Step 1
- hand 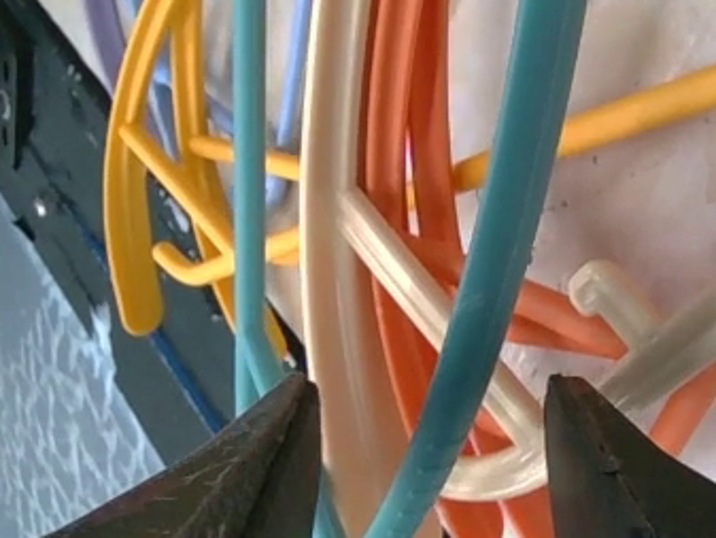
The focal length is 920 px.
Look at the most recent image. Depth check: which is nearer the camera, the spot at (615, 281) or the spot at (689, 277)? The spot at (615, 281).
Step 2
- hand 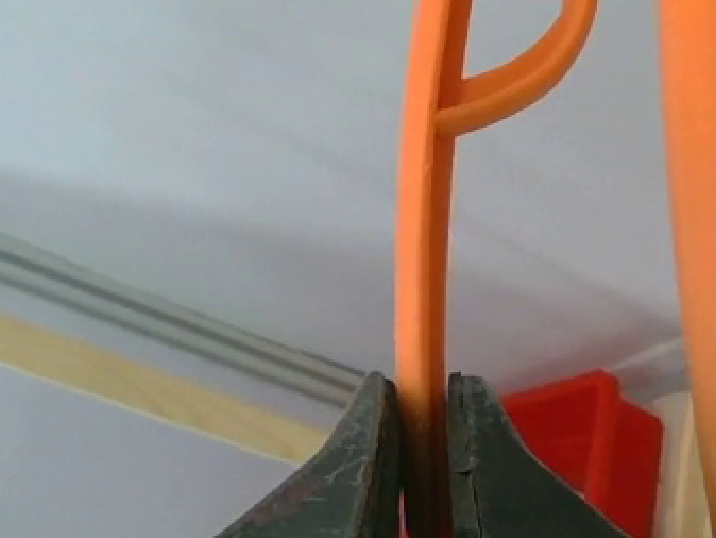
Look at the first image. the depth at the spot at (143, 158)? Approximately 0.277 m.
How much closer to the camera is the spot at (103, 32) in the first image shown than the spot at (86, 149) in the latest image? 0.364 m.
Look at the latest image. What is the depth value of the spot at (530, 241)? Approximately 0.686 m.
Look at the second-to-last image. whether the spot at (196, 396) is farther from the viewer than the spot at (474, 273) Yes.
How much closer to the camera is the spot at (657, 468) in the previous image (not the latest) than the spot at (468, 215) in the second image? 0.575 m.
